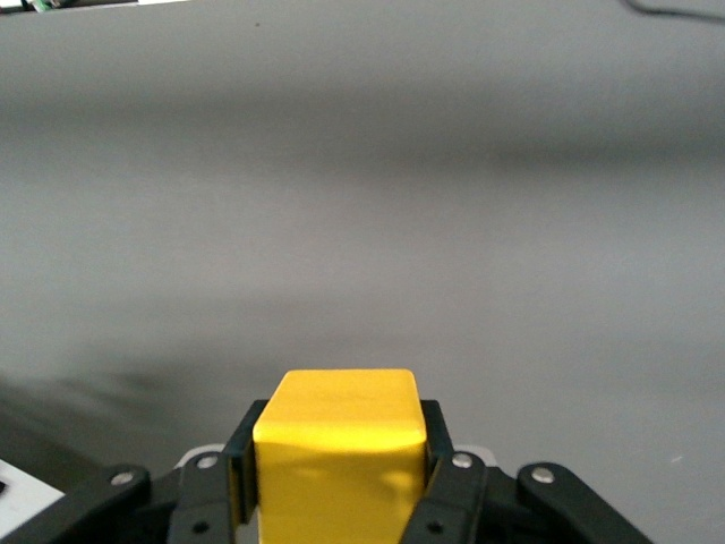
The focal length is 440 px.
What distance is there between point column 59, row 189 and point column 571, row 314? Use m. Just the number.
0.62
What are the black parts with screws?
The gripper's fingers
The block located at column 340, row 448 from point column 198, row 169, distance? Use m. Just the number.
0.46
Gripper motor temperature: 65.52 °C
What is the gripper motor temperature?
65.52 °C
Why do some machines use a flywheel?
A flywheel stores rotational energy and helps keep the machine's speed steady.
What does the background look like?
It is a plain, smooth grey surface with soft shadows.
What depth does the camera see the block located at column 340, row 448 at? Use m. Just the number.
0.12
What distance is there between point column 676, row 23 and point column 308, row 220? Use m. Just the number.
0.41
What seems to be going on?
A gripper seems to be holding a block, perhaps to move it somewhere.
